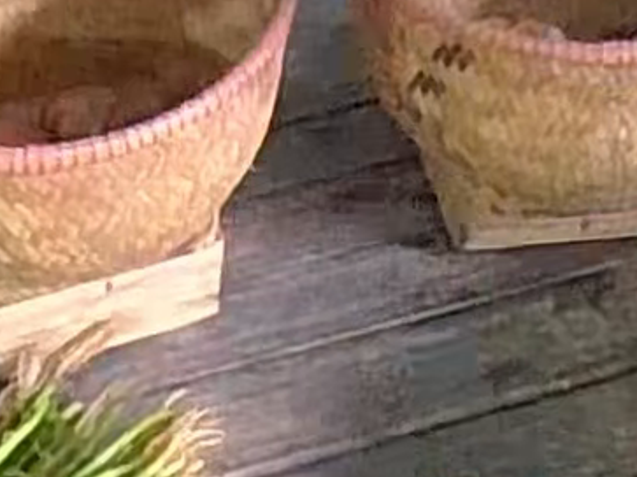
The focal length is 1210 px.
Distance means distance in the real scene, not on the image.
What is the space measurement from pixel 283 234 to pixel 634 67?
0.27 meters

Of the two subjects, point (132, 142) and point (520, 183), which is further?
point (520, 183)

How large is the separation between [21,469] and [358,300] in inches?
8.77

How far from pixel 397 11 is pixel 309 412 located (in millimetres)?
222

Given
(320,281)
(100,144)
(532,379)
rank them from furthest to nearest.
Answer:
1. (320,281)
2. (532,379)
3. (100,144)

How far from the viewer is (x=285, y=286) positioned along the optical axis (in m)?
0.74

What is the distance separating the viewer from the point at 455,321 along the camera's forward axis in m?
0.71

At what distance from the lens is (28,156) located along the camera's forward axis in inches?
20.43

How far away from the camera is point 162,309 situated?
2.336 ft

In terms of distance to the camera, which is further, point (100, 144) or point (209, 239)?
point (209, 239)

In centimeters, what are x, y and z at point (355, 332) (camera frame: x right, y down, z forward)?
(2.1, 5.4, 70.9)

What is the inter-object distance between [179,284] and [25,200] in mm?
182

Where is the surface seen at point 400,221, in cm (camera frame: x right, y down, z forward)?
(5.3, -1.1, 78.5)

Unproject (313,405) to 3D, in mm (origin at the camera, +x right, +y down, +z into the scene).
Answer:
(-3, 92, 671)

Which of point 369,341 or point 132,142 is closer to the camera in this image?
point 132,142

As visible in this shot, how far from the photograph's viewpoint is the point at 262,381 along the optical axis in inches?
26.71

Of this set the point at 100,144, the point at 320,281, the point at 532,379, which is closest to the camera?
the point at 100,144

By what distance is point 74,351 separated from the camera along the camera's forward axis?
2.271 ft

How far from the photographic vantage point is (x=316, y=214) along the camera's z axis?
31.41 inches

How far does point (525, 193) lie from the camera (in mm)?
701

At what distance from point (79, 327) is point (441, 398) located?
20.8cm

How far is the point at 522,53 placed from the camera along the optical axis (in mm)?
601

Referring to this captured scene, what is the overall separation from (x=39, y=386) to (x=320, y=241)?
0.667 feet
